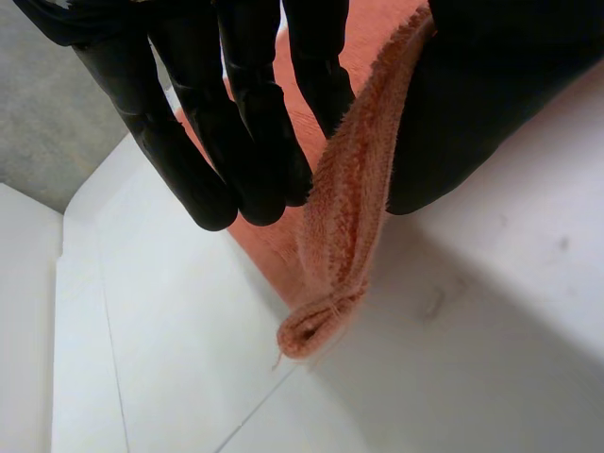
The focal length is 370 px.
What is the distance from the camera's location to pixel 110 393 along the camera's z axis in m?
0.257

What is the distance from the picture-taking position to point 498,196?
16.5 centimetres

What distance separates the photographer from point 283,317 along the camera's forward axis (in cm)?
20.3

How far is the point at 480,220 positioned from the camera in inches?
6.48

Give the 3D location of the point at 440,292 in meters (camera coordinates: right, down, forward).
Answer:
(0.059, 0.027, 0.159)

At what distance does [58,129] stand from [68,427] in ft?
1.476

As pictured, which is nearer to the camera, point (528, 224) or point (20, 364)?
point (528, 224)

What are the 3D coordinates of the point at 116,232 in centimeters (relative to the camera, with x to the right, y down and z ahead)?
(-20.1, 0.3, 39.8)

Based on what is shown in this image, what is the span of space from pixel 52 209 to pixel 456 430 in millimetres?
629

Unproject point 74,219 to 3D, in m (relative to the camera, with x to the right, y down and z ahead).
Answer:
(-0.323, -0.014, 0.520)

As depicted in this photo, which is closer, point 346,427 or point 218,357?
point 346,427

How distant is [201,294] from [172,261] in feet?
0.197

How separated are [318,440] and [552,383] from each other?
9.3cm

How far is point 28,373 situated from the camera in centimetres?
30.6

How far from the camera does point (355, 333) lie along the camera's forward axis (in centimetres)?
17.3

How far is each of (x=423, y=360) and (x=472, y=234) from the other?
0.059m

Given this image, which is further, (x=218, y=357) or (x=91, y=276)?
(x=91, y=276)

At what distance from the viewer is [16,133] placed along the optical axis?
524mm

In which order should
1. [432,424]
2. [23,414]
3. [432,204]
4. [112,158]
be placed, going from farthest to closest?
[112,158], [23,414], [432,204], [432,424]

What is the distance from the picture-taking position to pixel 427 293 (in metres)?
0.162

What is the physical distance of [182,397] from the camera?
216mm

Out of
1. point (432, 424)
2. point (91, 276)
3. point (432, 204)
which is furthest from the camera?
point (91, 276)

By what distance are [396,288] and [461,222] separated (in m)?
0.042
